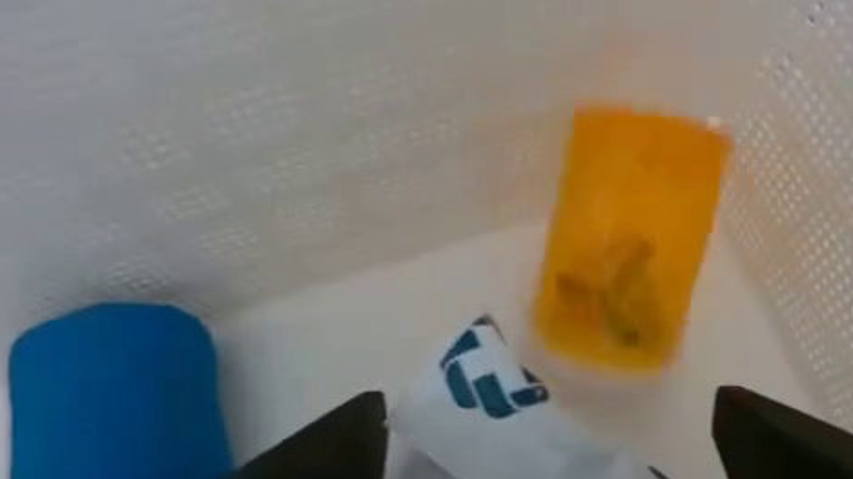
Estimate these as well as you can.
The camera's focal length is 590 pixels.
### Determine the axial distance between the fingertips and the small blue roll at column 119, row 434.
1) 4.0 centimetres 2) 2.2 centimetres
2) 2.2 centimetres

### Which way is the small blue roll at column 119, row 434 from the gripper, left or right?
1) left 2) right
1) left

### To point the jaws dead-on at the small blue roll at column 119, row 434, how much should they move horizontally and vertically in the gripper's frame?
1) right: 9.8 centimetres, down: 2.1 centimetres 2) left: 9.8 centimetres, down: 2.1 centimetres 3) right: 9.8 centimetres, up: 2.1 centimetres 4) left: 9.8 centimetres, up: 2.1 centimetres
2) left: 9.8 centimetres, down: 2.1 centimetres

